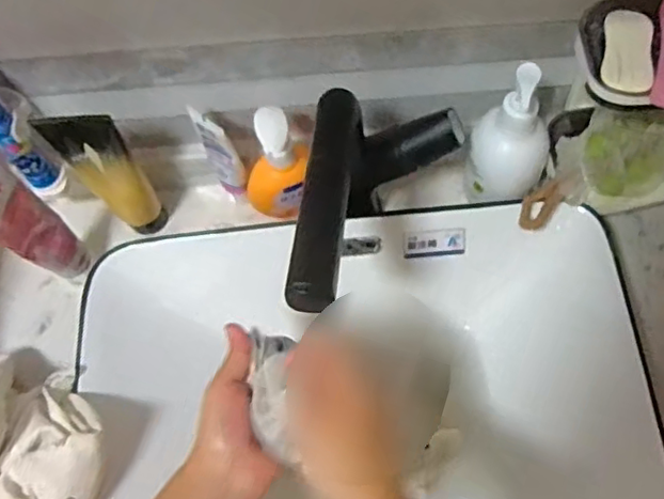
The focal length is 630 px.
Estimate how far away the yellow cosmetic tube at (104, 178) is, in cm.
55.5
